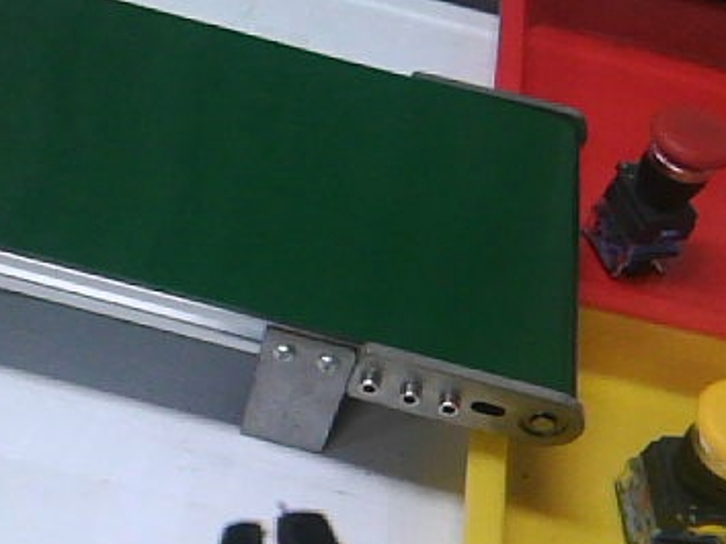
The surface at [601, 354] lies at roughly 441 mm from the camera.
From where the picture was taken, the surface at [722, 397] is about 353 mm away.
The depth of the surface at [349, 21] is 581 mm.
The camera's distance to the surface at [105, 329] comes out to 412 mm.
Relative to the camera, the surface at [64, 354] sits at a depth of 400 mm.
